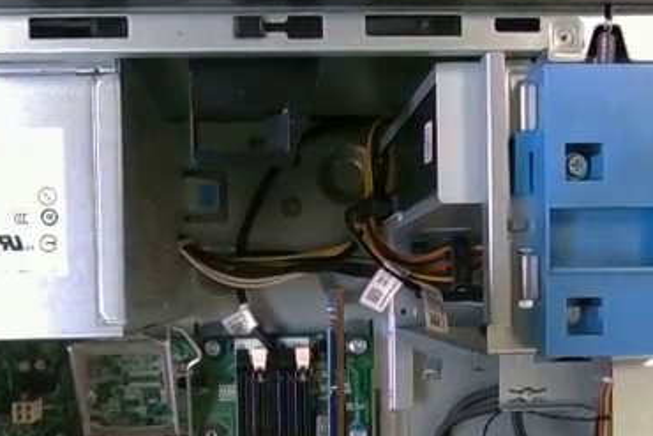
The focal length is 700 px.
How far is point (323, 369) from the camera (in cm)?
34.9
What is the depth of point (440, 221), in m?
0.249
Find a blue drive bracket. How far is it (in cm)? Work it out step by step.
Location: (595, 172)
Endpoints: (595, 65), (597, 355)
Size in pixels = √((597 − 595)² + (355 − 65)²) = 290 px
Physical size ≈ 8.1 cm
Distance = focal length × physical size ÷ size in pixels = 700 × 8.1 ÷ 290 = 19.6 cm
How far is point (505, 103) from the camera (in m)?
0.199
